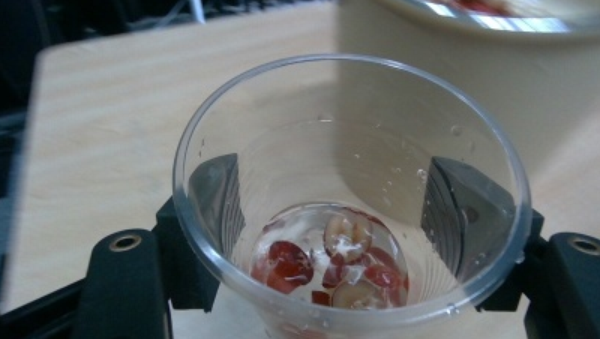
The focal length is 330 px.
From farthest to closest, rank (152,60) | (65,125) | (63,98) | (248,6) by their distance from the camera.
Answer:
(248,6)
(152,60)
(63,98)
(65,125)

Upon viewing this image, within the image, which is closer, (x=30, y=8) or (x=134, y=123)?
(x=134, y=123)

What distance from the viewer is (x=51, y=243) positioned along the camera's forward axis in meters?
0.196

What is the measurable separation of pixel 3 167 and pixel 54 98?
3.571 ft

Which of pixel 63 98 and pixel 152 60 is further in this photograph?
pixel 152 60

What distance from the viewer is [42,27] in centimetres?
106.1

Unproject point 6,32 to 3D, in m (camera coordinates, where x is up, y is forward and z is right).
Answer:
(0.432, 1.019, -0.922)

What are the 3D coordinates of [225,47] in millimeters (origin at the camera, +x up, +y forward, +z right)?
(142, 376, -86)

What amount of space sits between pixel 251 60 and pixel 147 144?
0.154 m

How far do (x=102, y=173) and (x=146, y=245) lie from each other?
203mm

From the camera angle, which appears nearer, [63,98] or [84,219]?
[84,219]

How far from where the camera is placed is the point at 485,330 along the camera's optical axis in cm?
16.1

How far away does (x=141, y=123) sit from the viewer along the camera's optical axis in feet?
0.902

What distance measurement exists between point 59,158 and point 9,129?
1.265m

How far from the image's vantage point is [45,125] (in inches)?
10.79

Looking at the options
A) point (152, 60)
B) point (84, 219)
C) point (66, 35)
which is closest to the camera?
point (84, 219)

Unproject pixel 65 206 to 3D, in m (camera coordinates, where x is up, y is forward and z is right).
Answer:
(-0.024, 0.215, -0.156)

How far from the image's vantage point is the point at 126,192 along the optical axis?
223mm

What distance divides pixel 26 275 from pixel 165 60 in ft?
0.804

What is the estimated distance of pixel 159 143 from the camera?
0.259 meters

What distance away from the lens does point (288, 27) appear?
418 mm

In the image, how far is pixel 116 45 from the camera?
1.240ft

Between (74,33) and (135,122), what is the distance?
1.633 m
